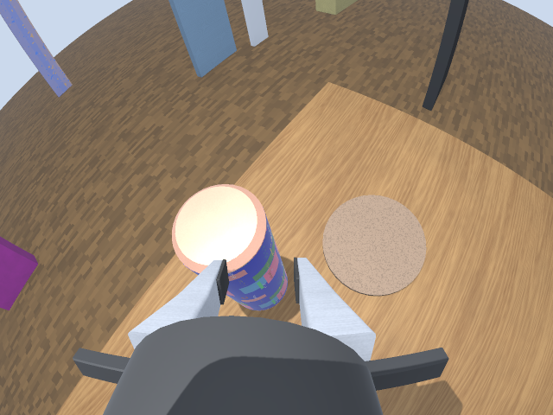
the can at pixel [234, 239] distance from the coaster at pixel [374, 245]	6.6 inches
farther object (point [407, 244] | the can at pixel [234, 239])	point [407, 244]
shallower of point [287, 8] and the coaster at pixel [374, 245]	the coaster at pixel [374, 245]
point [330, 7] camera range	75.8 inches
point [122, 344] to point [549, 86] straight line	111.9 inches
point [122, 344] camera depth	9.6 inches
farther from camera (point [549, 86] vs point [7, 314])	point [549, 86]
